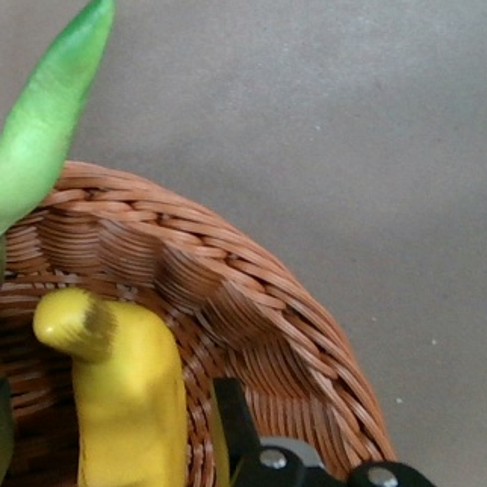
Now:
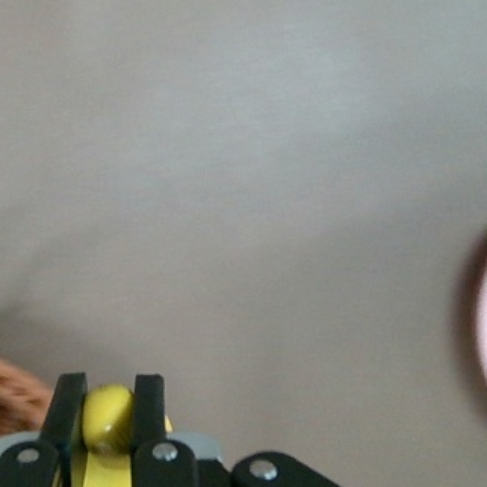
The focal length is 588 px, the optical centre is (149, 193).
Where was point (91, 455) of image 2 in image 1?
moved
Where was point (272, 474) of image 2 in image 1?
on the gripper
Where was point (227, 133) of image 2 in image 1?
out of view
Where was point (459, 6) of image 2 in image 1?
out of view
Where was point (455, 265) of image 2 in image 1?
out of view
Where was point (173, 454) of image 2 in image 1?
on the gripper
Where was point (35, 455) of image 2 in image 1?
on the gripper
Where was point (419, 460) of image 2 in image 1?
out of view
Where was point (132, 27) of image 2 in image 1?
out of view
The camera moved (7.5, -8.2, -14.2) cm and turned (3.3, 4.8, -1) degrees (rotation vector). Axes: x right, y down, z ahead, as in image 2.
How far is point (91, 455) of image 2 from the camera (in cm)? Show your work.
Same point in image 1: it moved, so can't triangulate
Depth ≈ 14.0 cm
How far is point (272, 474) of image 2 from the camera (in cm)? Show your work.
Same point in image 1: it moves with the camera, so can't triangulate
Depth ≈ 10.6 cm
